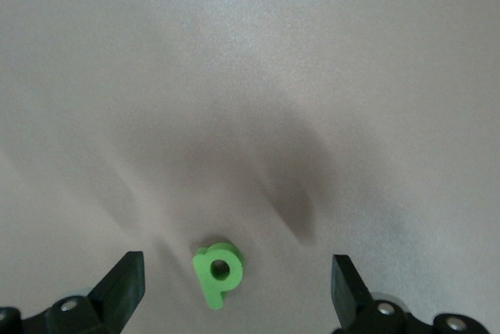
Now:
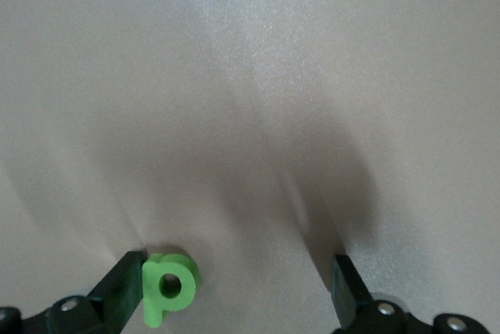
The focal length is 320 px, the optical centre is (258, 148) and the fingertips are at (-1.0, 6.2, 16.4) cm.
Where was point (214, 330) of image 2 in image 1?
[268, 301]
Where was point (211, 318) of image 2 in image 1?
[263, 293]
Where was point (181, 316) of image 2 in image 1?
[238, 293]
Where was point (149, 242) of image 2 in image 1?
[190, 234]
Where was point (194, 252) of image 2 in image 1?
[234, 240]
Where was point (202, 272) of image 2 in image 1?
[246, 254]
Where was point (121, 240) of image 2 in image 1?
[162, 232]
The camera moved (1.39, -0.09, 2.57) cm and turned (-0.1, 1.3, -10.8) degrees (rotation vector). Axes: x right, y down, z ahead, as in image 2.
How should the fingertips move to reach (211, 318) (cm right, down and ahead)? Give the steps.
Match in image 1: (263, 293)
Lens distortion: small
Corrected for the turn = (263, 293) rotated by (0.1, -1.3, 10.8) degrees = (229, 290)
Shift in y = 290 − 318 = -28 px
Pixels from centre = 290 − 148 = 142 px
Depth = (focal length × move down − pixels from centre × move ahead) / shift = (320 × (-0.09) − 142 × 2.57) / (-28) = (-28.8 − 364.94) / (-28) = -393.74 / (-28) = 14.1 cm
Right of the camera = (x − centre x) × depth / focal length = (211 − 258) × 14.1 / 320 = -2.1 cm
Down from the camera = (y − centre y) × depth / focal length = (318 − 148) × 14.1 / 320 = 7.5 cm
Offset = (right, down, depth) − fingertips = (-2.1, 7.5, 14.1) − (-1.0, 6.2, 16.4) = (-1.1, 1.3, -2.3) cm
Is that point where the fingertips would close? maybe
